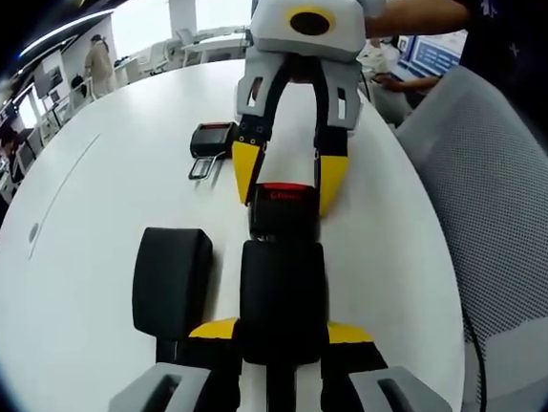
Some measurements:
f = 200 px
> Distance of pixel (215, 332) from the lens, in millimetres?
81 millimetres
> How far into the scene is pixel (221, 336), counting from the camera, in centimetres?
7.7 centimetres
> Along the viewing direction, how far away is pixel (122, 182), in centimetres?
20.0 centimetres
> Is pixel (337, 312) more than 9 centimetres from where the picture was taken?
yes
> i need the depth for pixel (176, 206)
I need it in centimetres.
17.6 centimetres
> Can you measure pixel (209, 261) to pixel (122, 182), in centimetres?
17.2 centimetres
